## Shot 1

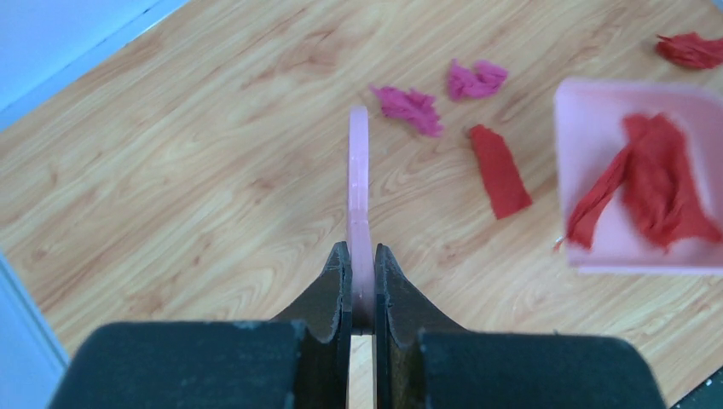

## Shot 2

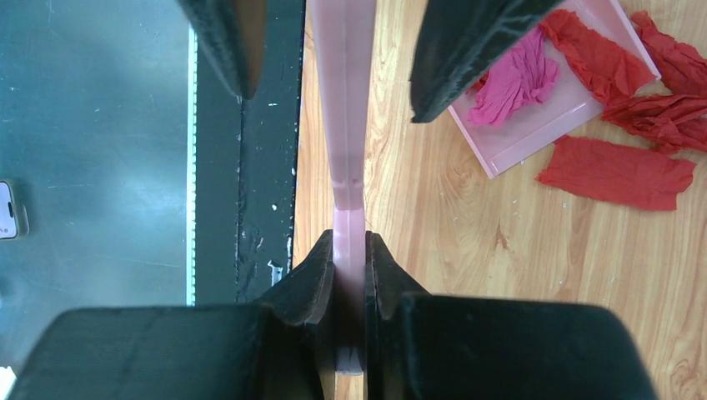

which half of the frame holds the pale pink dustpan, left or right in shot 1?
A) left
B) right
B
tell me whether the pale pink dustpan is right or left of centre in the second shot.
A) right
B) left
A
